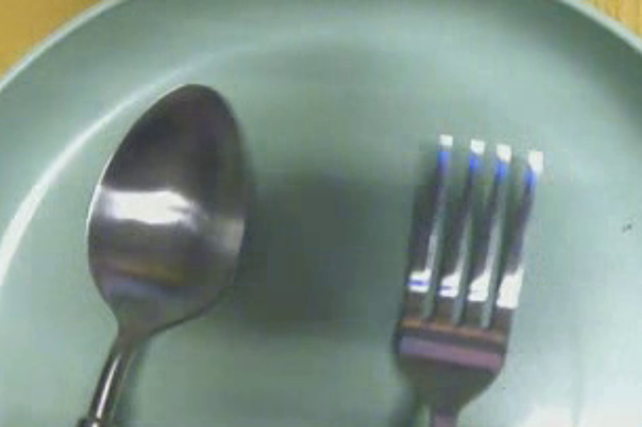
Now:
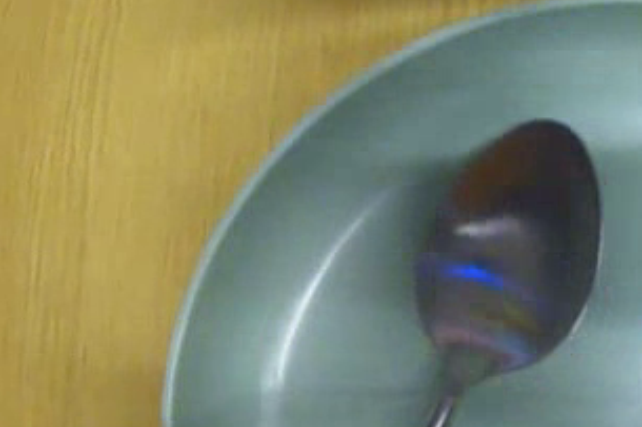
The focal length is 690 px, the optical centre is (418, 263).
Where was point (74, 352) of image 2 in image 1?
out of view
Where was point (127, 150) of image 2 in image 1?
out of view
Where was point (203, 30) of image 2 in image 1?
out of view
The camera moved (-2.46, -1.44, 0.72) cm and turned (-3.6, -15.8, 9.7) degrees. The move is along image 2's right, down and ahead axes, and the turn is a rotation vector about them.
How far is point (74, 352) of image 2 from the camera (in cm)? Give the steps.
Same point in image 1: out of view, so can't triangulate
Depth by eye: about 20.0 cm
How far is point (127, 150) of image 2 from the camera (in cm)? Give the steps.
Same point in image 1: out of view, so can't triangulate
Depth by eye: about 20.1 cm
